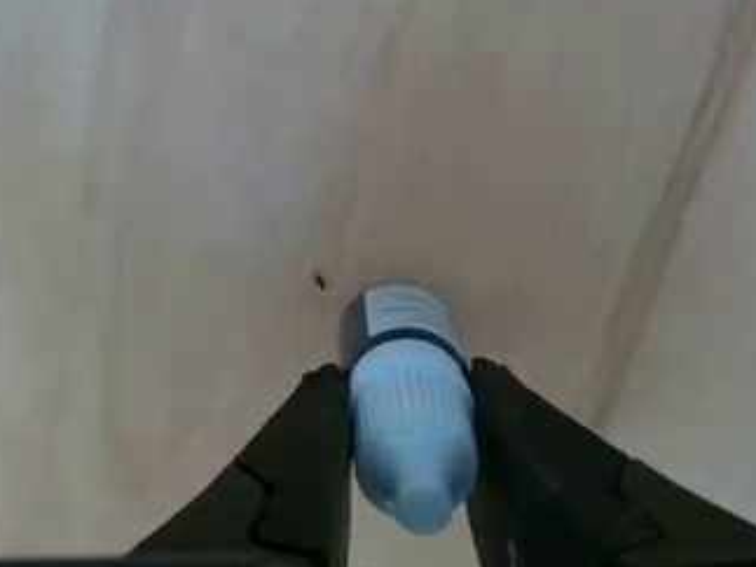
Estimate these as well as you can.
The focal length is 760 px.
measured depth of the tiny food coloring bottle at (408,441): 8.5cm.
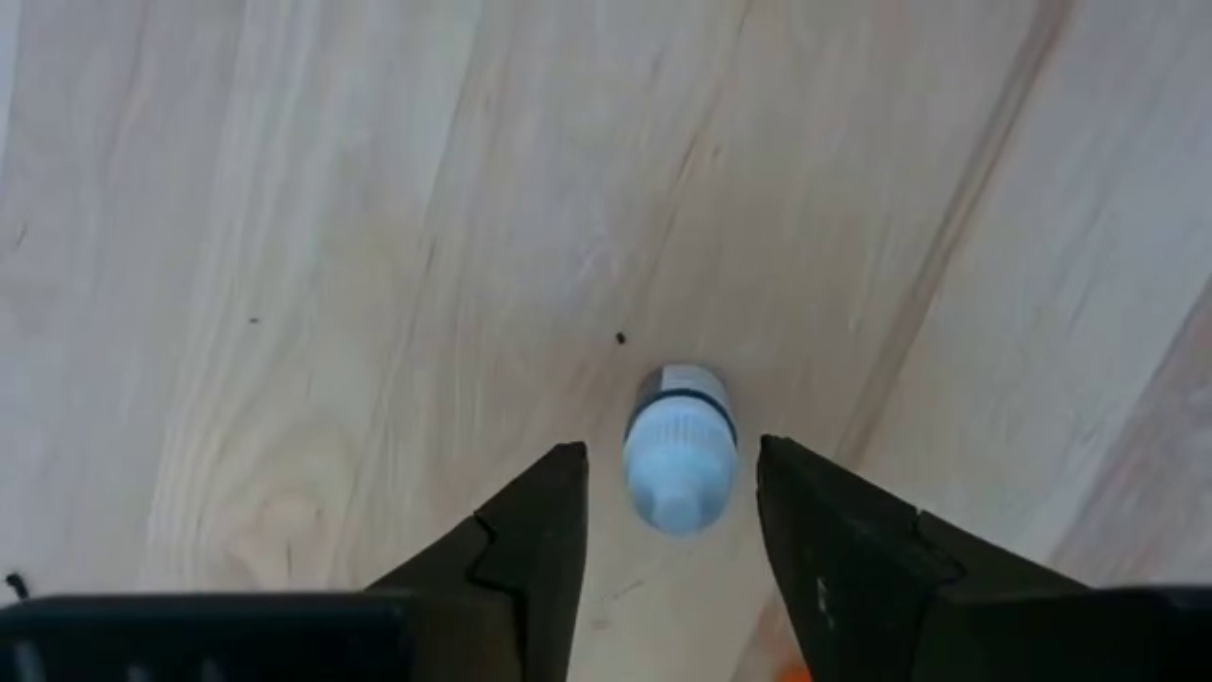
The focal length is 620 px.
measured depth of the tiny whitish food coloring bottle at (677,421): 9.9cm.
